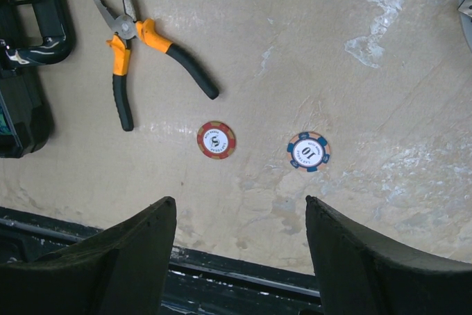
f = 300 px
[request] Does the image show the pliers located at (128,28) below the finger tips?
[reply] No.
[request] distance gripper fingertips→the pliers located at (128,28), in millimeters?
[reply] The gap is 209mm.
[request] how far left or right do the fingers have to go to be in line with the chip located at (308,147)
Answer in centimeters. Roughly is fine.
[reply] It's 6cm to the right.
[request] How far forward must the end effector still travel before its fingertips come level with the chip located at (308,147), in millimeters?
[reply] Still 114mm.
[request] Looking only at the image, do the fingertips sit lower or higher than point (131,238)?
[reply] The fingertips are higher in the image.
